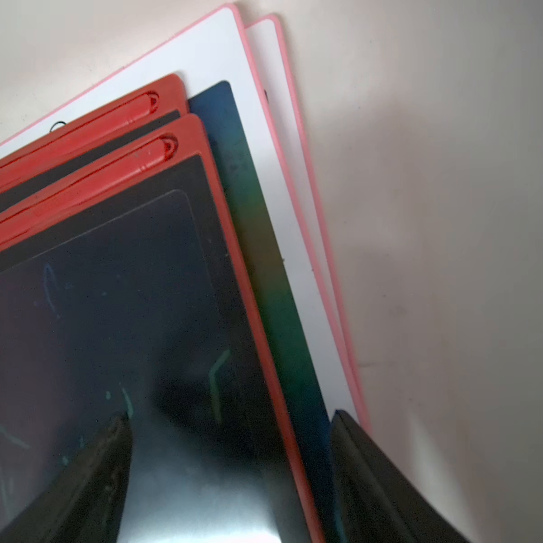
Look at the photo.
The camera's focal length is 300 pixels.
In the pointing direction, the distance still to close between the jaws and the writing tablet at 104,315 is 0.037 m.
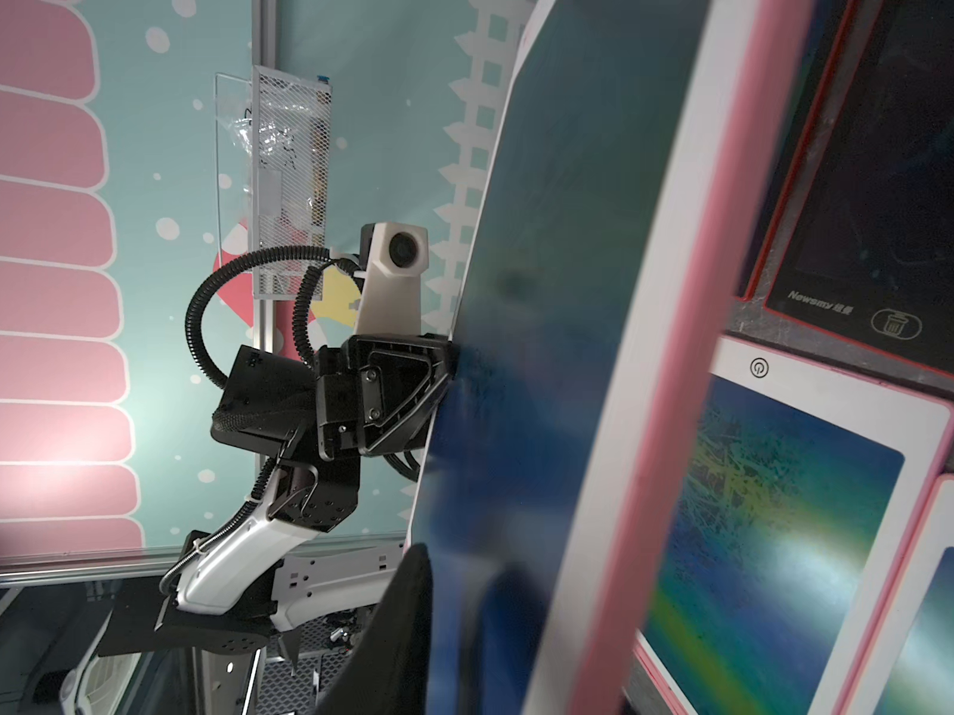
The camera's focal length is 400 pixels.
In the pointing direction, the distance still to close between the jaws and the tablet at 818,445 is 0.130 m.
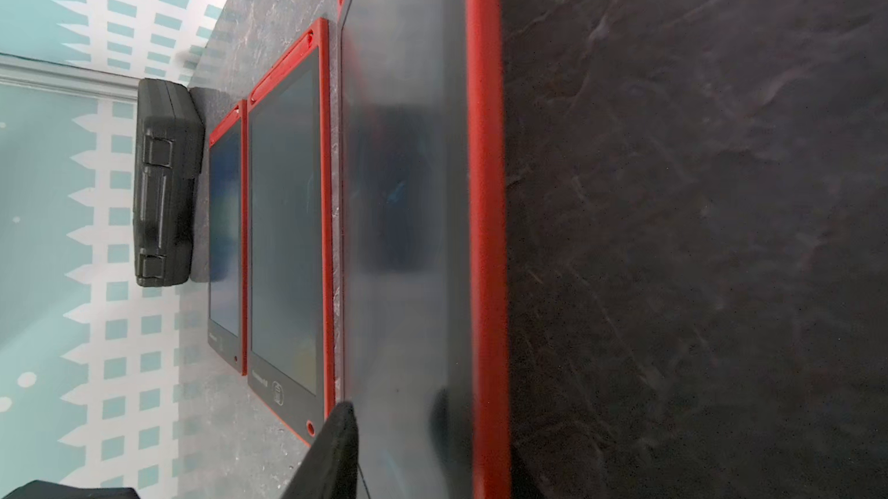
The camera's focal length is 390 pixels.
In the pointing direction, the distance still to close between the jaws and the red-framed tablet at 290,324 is 0.130 m.
